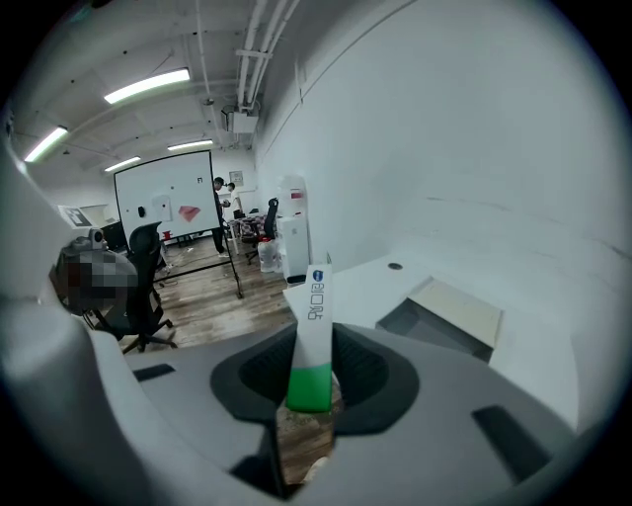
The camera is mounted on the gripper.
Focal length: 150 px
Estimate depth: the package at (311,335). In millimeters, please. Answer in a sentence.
Relative to the camera, the package at (311,335) sits at a depth of 92 millimeters.

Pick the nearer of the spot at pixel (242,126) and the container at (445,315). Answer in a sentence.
In the depth comparison of the spot at pixel (242,126) and the container at (445,315), the closer one is the container at (445,315).

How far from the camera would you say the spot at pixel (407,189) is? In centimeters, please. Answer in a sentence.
In camera coordinates, the spot at pixel (407,189) has a depth of 57.3 centimeters.

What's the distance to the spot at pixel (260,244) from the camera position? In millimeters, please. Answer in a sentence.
Seen from the camera, the spot at pixel (260,244) lies at a depth of 2007 millimeters.

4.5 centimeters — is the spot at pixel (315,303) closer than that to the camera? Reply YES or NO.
NO.

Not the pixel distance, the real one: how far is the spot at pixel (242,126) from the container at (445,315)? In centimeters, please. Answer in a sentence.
Going straight from the spot at pixel (242,126) to the container at (445,315) covers 383.6 centimeters.

